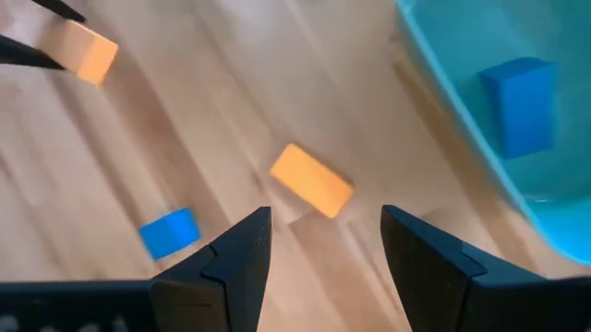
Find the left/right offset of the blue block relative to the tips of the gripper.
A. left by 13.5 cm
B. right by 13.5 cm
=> B
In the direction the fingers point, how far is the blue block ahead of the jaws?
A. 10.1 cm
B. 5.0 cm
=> A
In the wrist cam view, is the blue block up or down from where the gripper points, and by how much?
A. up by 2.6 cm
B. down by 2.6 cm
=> A
